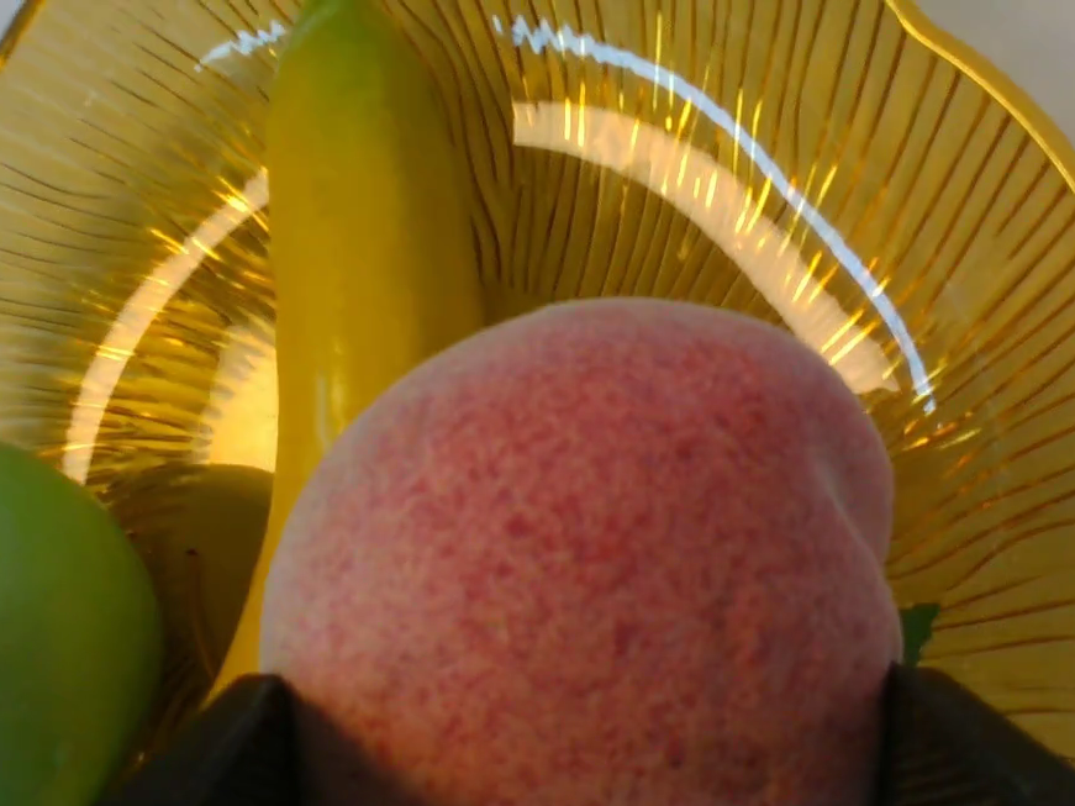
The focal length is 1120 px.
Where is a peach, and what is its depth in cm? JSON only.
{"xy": [588, 593], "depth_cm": 9.8}
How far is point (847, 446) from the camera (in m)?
0.118
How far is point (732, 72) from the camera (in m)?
0.195
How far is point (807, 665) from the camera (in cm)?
10.2
